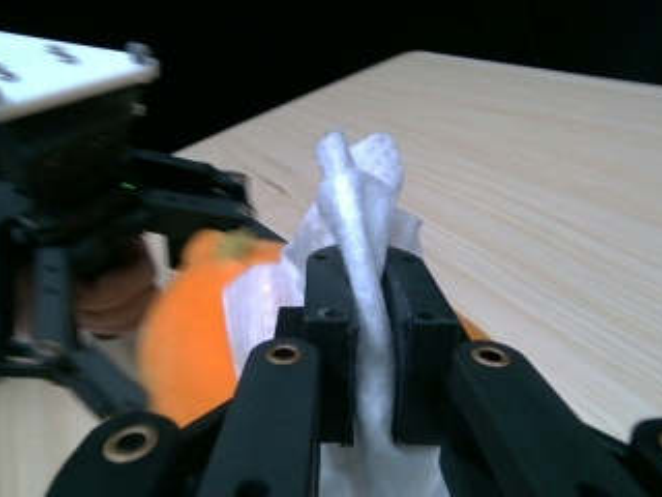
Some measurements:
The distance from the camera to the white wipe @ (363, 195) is 11.3 centimetres.
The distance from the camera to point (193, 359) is 12.0 centimetres.
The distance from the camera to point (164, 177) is 21.3 centimetres.
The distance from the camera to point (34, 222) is 16.8 centimetres.
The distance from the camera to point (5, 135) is 14.5 centimetres.
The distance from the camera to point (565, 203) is 31.7 centimetres.
